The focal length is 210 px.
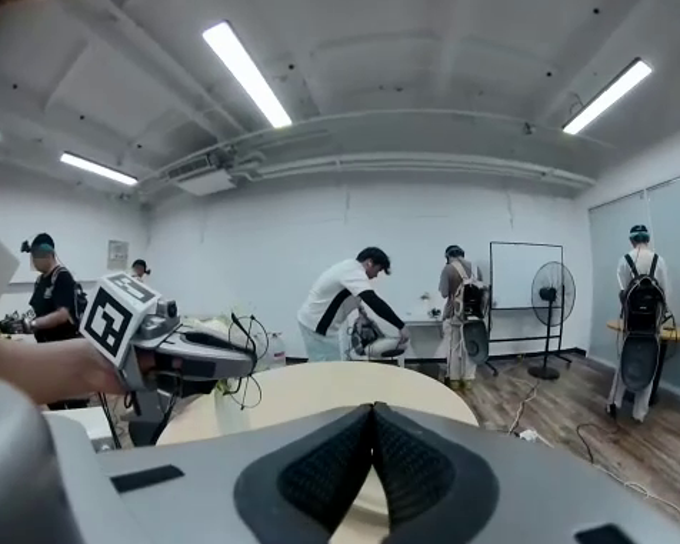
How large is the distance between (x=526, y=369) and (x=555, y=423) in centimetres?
124.7

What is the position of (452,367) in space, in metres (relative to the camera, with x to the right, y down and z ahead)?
(1.162, 1.001, 1.925)

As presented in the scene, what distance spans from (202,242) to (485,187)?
4.49m

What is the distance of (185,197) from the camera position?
3630 mm

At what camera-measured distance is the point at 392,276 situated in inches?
109.73

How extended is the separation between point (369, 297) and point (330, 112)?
271.6 centimetres

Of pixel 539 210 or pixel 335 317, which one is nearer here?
pixel 335 317

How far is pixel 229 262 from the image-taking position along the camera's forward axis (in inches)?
130.15

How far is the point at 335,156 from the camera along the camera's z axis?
8.140 feet

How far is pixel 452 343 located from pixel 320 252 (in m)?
2.03

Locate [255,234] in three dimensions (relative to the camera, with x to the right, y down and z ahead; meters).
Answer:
(-1.281, -0.567, 3.234)

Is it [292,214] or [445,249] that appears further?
[292,214]

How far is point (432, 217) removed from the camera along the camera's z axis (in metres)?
2.73

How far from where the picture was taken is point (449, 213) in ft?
8.80

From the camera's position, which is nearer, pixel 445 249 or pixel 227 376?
pixel 227 376

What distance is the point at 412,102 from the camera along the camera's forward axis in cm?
241.3

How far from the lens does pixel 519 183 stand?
2.48 metres
